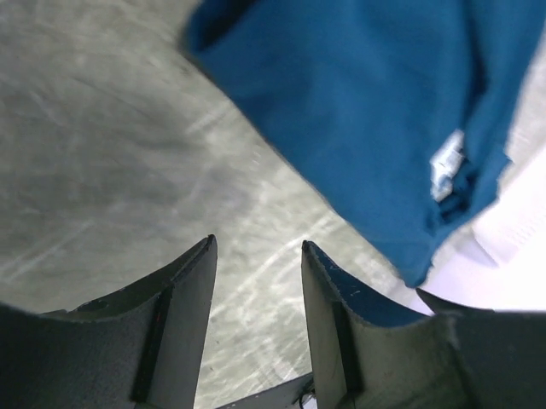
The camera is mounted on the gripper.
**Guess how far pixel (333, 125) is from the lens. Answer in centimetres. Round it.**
Approximately 17 centimetres.

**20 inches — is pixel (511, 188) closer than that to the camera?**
no

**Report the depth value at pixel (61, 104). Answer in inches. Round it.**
Maybe 4 inches.

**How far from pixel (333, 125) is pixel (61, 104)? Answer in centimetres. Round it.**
Just about 12 centimetres.

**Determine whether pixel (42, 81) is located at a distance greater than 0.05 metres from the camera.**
yes

